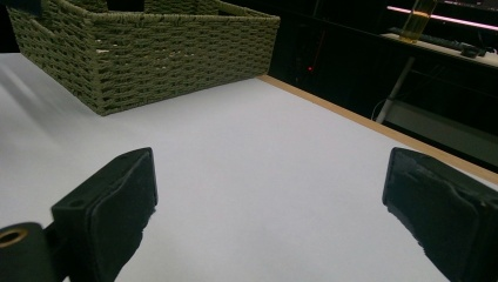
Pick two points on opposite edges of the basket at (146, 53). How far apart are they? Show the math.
Physical size ≈ 43.2 cm
Edges: (26, 57), (270, 57)
Size in pixels = 270 - 26 = 244 px
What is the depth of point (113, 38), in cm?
28.6
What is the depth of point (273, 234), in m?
0.219
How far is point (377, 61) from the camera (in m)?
1.616
